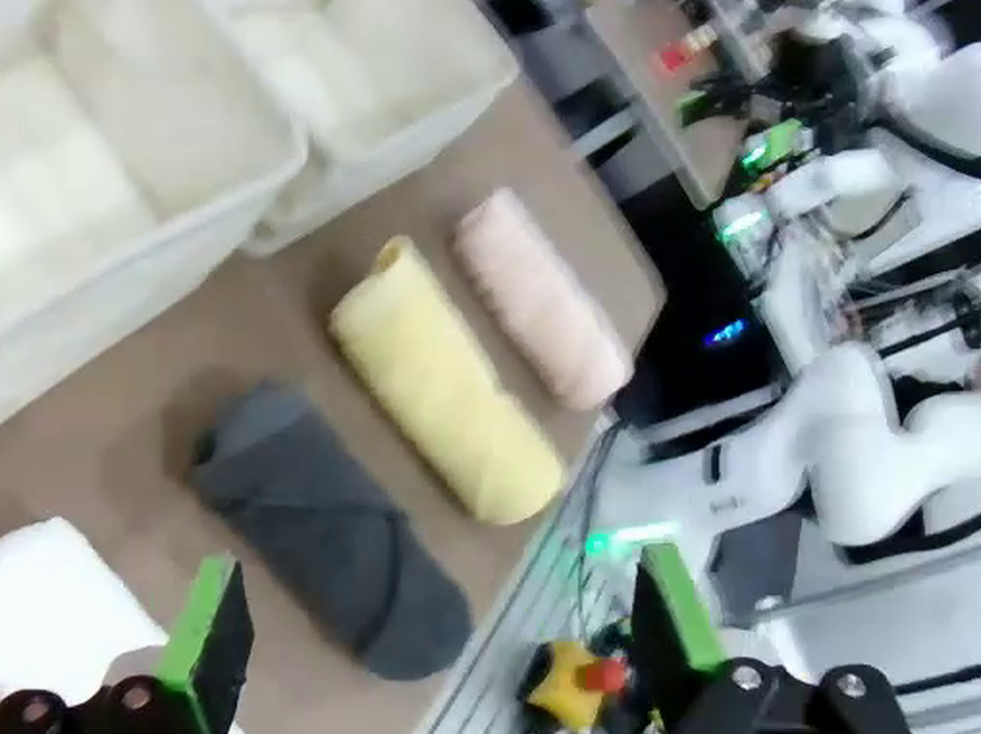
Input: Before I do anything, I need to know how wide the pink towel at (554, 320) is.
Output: approximately 8.1 cm
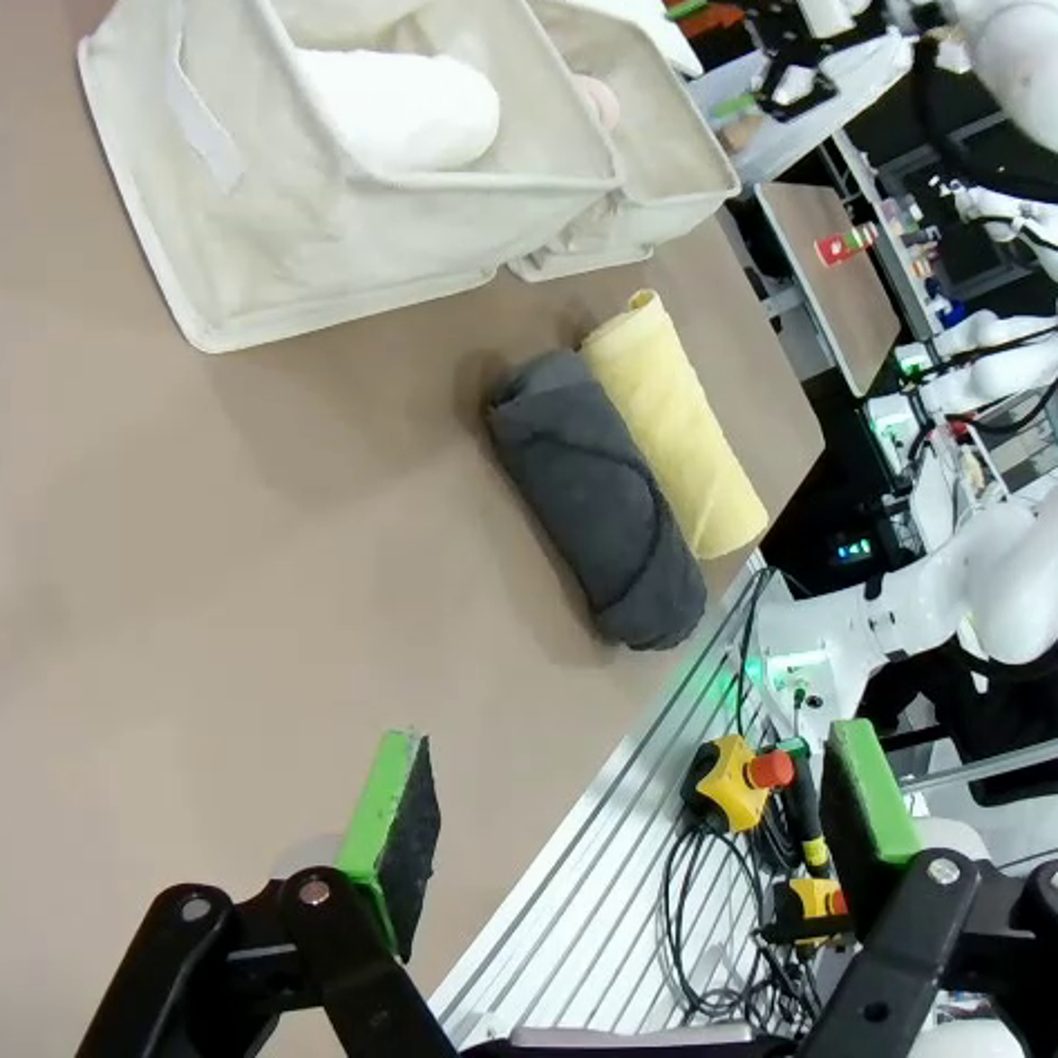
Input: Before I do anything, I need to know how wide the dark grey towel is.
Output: approximately 7.7 cm
